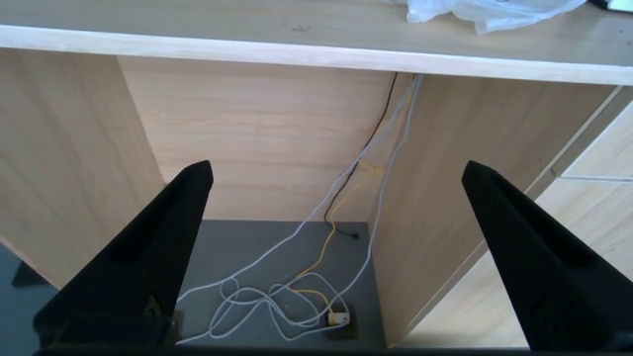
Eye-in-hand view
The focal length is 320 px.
At what distance from the camera does point 252,203 appear?
It's 1176 millimetres away.

Tell me the distance from the camera to point 240,331.
Somewhere near 1017 millimetres.

Can you estimate how far point 414,111 is from point 134,30?
Somewhere around 701 millimetres.

Using depth, how far is point 252,203 from point 340,81?
Best guess: 553 millimetres.

I'm wondering how far point 220,198 is from point 240,331.
Somewhere around 439 millimetres.

